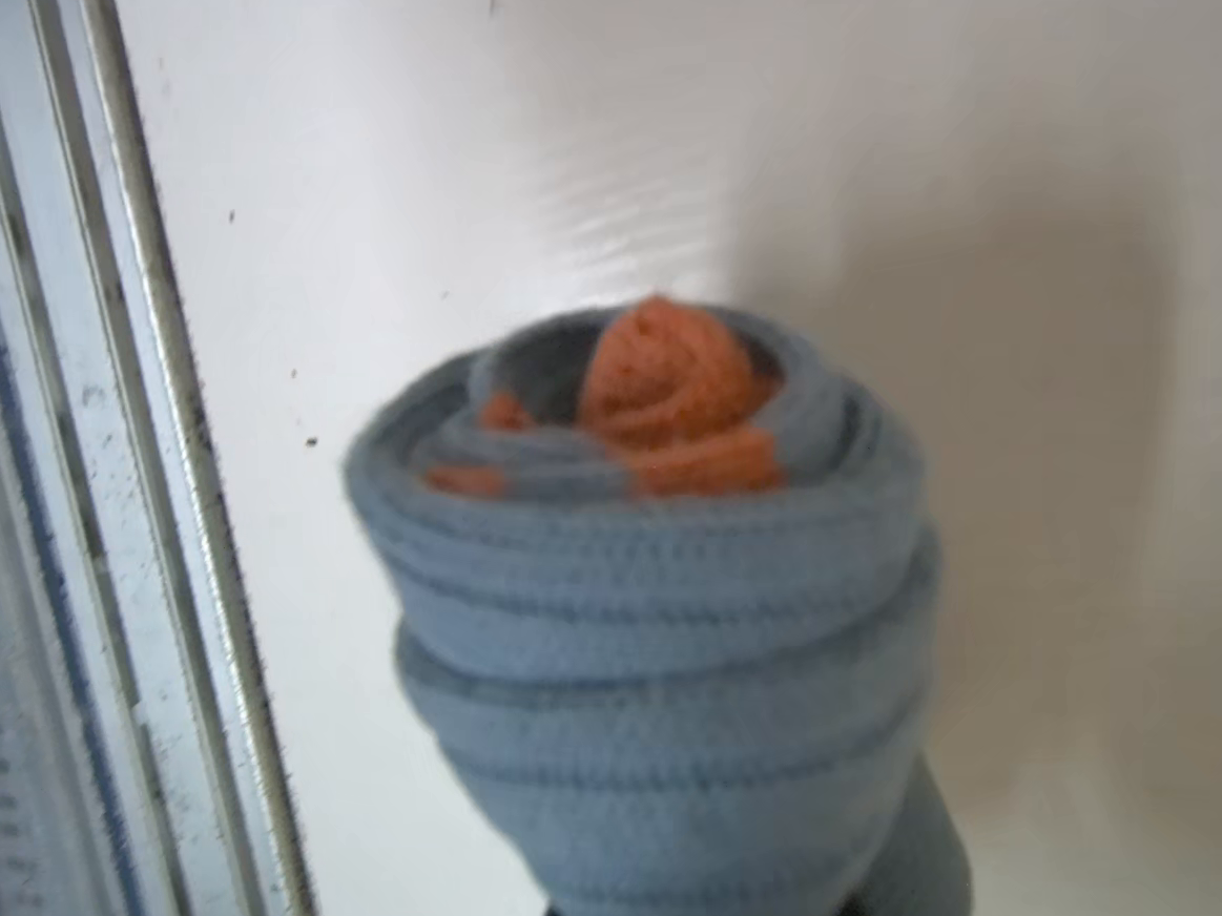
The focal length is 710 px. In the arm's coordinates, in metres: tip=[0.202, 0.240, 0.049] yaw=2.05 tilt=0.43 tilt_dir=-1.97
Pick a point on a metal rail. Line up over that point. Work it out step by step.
Metal rail: at (24, 353)
Where the gripper would land: (750, 669)
Offset right in the image ≈ -0.199 m
Offset up in the image ≈ 0.054 m
Image right, in the arm's axes = (cos(yaw), sin(yaw)) = (cos(2.05), sin(2.05)) = (-0.461, 0.887)
Image up, in the arm's axes = (-sin(yaw), cos(yaw)) = (-0.887, -0.461)
Move = offset right × image right + offset up × image up = -0.199 × (-0.461, 0.887) + 0.054 × (-0.887, -0.461) = (0.044, -0.201) m
New position = tip + move = (0.202, 0.240) + (0.044, -0.201) = (0.246, 0.039) m
Distance to move = √(0.044² + (-0.201)²) = 0.206 m
Lined up before moving (within 0.02 m)? 0.206 ≥ 0.02, so no
